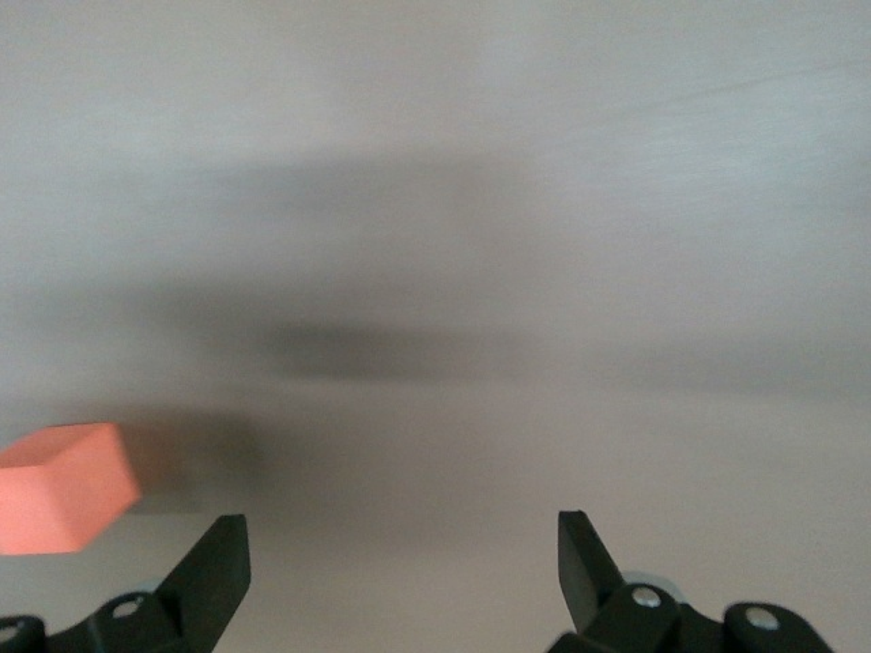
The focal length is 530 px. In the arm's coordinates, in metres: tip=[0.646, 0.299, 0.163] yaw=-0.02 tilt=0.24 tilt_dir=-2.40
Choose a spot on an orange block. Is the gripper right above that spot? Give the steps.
Orange block: pixel (68, 482)
Where the gripper would land: (465, 352)
Gap right in the picture ~ -0.235 m
Gap up in the picture ~ -0.072 m
Picture right, in the arm's axes = (cos(yaw), sin(yaw)) = (cos(-0.02), sin(-0.02)) = (1.000, -0.020)
Picture up, in the arm's axes = (-sin(yaw), cos(yaw)) = (0.020, 1.000)
Move = gap right * picture right + gap up * picture up = -0.235 * (1.000, -0.020) + (-0.072) * (0.020, 1.000) = (-0.236, -0.067) m
New position = tip + move = (0.646, 0.299) + (-0.236, -0.067) = (0.410, 0.232) m
Distance to move = sqrt((-0.236)**2 + (-0.067)**2) = 0.245 m
Lined up (within 0.02 m)? 0.245 >= 0.02, so no
